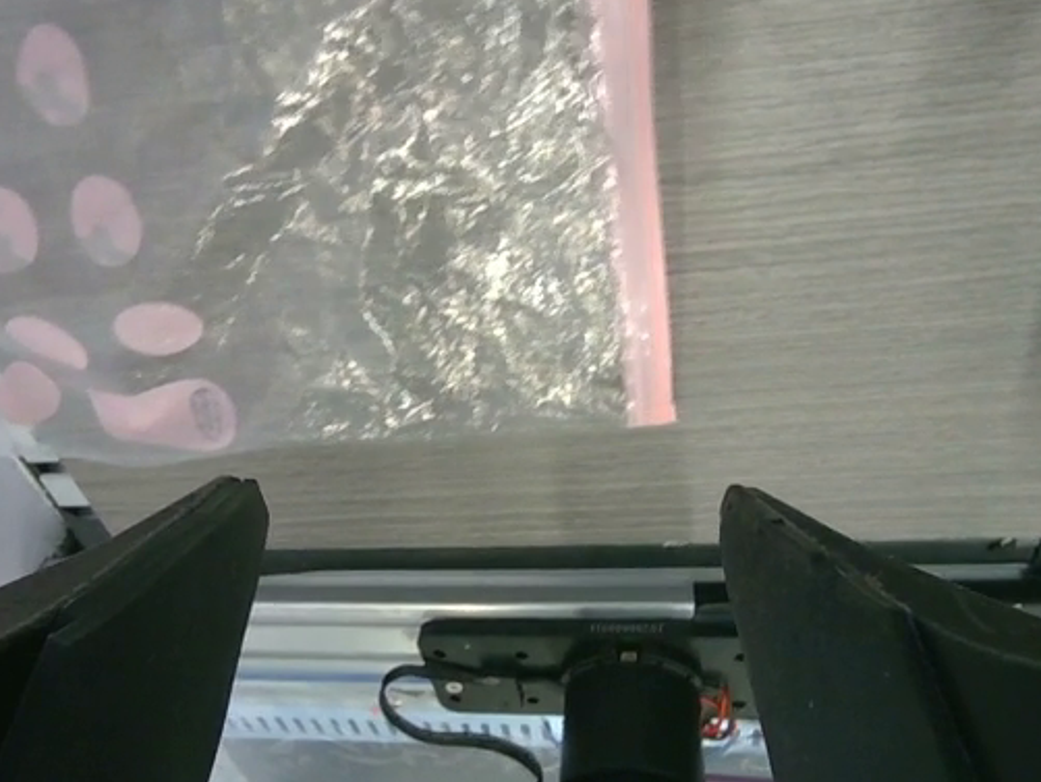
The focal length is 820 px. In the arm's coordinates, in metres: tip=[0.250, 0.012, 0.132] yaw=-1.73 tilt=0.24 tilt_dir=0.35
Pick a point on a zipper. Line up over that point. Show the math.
Zipper: at (621, 164)
Where the gripper would land: (540, 211)
Gap right in the image ≈ 0.022 m
Gap up in the image ≈ 0.017 m
Image right, in the arm's axes = (cos(yaw), sin(yaw)) = (cos(-1.73), sin(-1.73)) = (-0.159, -0.987)
Image up, in the arm's axes = (-sin(yaw), cos(yaw)) = (0.987, -0.159)
Move = gap right × image right + gap up × image up = 0.022 × (-0.159, -0.987) + 0.017 × (0.987, -0.159) = (0.013, -0.024) m
Goal = tip + move = (0.250, 0.012) + (0.013, -0.024) = (0.263, -0.012) m
Distance to move = √(0.013² + (-0.024)²) = 0.027 m
Lined up already (within 0.02 m)? 0.027 ≥ 0.02, so no
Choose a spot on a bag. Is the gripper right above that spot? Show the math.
Bag: at (403, 206)
Where the gripper would land: (540, 211)
Gap right in the image ≈ -0.042 m
Gap up in the image ≈ -0.001 m
Image right, in the arm's axes = (cos(yaw), sin(yaw)) = (cos(-1.73), sin(-1.73)) = (-0.159, -0.987)
Image up, in the arm's axes = (-sin(yaw), cos(yaw)) = (0.987, -0.159)
Move = gap right × image right + gap up × image up = -0.042 × (-0.159, -0.987) + (-0.001) × (0.987, -0.159) = (0.006, 0.042) m
Goal = tip + move = (0.250, 0.012) + (0.006, 0.042) = (0.256, 0.054) m
Distance to move = √(0.006² + 0.042²) = 0.042 m
Lined up (within 0.02 m)? 0.042 ≥ 0.02, so no
